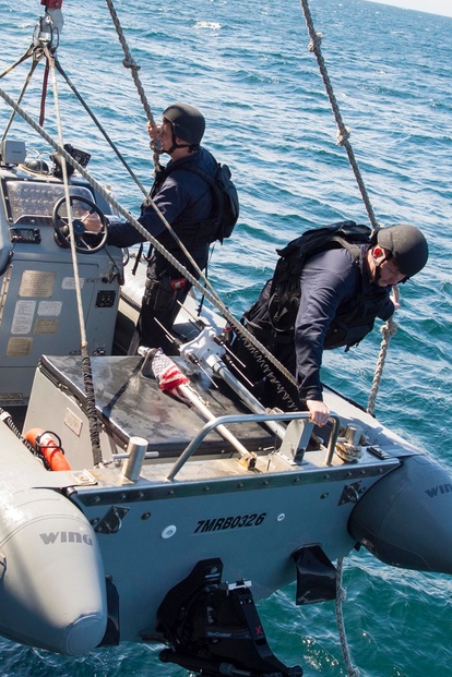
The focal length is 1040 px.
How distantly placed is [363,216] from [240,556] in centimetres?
1393

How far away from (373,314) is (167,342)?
64.3 inches

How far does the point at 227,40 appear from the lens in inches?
1937

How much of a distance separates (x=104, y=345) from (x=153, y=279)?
54 cm

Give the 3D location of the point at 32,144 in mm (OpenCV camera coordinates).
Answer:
(-3278, -3293, 17176)

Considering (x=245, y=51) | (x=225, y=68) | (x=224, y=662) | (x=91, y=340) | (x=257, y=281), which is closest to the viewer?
(x=224, y=662)

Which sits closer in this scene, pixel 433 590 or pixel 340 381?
pixel 433 590

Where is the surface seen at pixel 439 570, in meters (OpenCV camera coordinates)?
(1.20, 1.32, 6.13)

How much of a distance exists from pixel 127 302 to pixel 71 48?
94.6ft

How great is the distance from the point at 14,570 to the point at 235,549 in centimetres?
143

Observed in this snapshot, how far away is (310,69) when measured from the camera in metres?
42.4

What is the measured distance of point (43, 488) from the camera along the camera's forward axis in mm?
4764

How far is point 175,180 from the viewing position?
20.4 ft

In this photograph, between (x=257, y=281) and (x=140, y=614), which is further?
(x=257, y=281)

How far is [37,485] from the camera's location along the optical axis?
4.79m

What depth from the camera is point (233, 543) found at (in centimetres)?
552

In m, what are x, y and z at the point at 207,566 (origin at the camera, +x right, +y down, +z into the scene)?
(-0.10, 1.18, 5.46)

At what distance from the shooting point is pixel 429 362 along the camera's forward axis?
42.7 ft

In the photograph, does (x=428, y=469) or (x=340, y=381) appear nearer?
(x=428, y=469)

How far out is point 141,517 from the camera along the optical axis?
5.02 m

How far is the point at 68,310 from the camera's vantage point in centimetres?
641

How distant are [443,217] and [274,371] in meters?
15.2

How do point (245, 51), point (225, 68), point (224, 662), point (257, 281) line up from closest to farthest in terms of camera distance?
point (224, 662) → point (257, 281) → point (225, 68) → point (245, 51)
